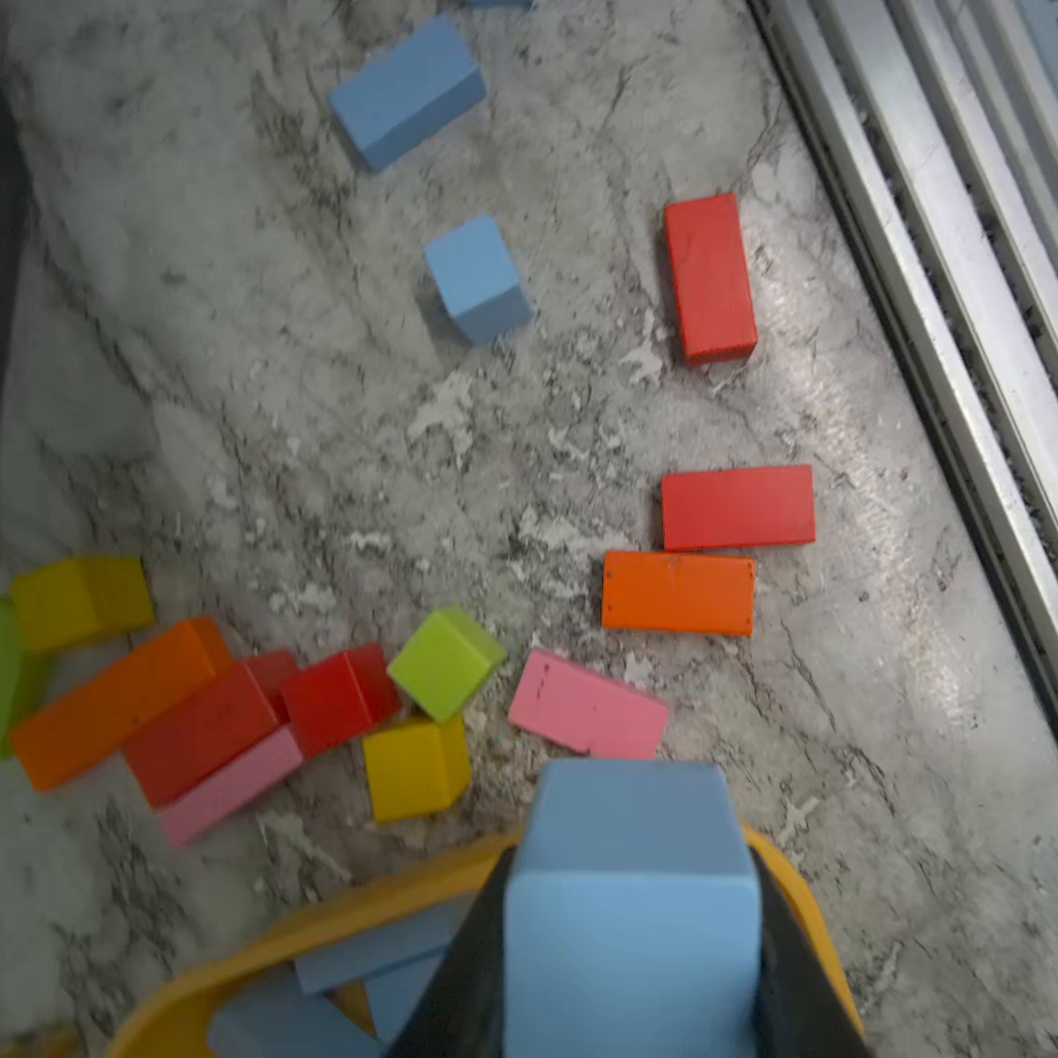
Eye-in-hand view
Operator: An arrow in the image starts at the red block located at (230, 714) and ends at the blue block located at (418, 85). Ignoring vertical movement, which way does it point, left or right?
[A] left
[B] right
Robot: [B] right
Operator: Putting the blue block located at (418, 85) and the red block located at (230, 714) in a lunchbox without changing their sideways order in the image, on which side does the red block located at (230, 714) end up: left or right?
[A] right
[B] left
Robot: [B] left
